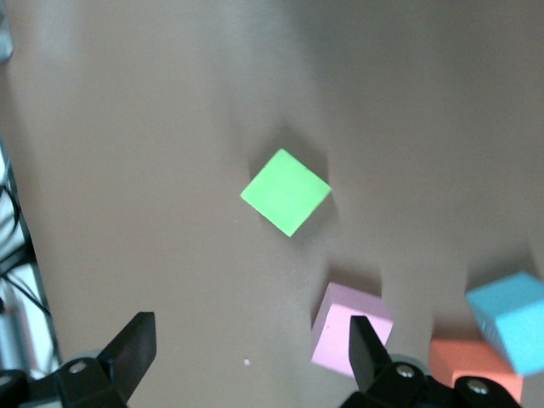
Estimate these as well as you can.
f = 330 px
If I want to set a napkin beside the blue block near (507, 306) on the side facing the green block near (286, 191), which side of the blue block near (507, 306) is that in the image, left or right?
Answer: left
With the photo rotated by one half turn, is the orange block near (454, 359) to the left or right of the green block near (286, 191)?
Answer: left
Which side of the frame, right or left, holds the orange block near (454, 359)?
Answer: right
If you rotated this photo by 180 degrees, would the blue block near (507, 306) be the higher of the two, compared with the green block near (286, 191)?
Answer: yes
